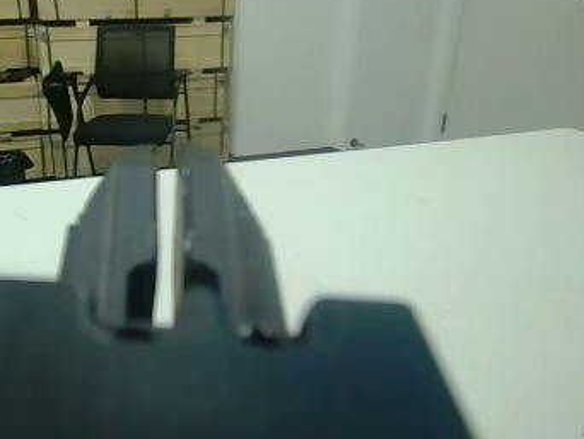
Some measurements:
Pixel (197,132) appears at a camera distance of 294.7 centimetres.
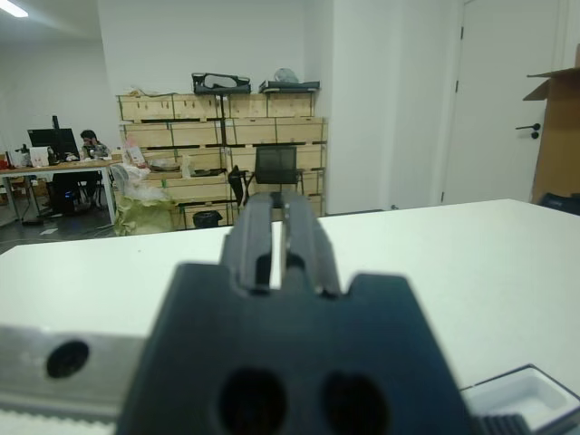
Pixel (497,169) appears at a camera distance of 222.6 centimetres.
